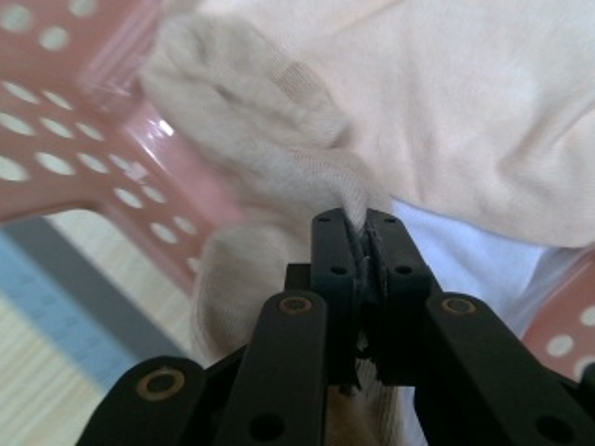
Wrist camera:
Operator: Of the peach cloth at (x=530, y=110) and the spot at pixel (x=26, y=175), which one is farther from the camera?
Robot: The peach cloth at (x=530, y=110) is the more distant one.
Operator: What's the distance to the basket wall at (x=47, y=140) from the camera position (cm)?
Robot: I'd estimate 11.5 centimetres.
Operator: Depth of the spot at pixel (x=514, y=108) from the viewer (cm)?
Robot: Close to 12.4 centimetres.
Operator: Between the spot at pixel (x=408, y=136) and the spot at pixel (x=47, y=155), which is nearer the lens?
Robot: That's the spot at pixel (x=47, y=155).
